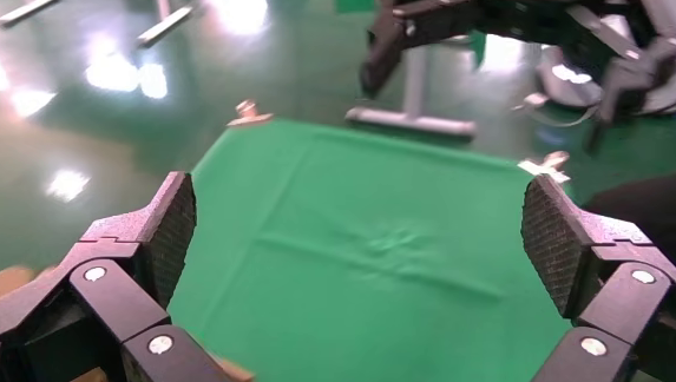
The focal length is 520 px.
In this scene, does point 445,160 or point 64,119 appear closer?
point 445,160

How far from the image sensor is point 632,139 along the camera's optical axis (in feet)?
7.269

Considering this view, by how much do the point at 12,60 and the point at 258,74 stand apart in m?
1.366

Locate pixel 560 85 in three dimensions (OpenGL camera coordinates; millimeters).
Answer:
(1045, 497, -2397)

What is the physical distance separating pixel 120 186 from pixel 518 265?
5.527 feet

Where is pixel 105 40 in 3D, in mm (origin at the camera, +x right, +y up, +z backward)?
(-1362, 881, -2925)

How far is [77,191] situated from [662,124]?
2.512 m

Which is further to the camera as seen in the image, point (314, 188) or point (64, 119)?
point (64, 119)

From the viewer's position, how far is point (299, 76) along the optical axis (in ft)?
8.832

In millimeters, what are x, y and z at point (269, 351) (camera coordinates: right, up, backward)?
(-81, -188, -611)

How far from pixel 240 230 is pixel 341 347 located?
23.9cm

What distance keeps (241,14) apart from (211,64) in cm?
67.5

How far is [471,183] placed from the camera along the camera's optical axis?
862mm

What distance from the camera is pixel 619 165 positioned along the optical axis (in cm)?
207.3

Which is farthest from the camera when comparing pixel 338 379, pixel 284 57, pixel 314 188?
pixel 284 57

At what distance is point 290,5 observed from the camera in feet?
11.093

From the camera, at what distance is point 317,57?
284.8 centimetres

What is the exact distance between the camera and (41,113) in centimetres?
235.3

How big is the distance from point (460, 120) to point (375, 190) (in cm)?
154.0

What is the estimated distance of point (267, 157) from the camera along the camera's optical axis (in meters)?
0.894

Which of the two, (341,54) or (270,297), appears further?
(341,54)

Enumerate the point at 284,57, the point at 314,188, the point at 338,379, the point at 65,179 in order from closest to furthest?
the point at 338,379 < the point at 314,188 < the point at 65,179 < the point at 284,57

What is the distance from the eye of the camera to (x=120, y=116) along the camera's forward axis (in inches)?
93.04
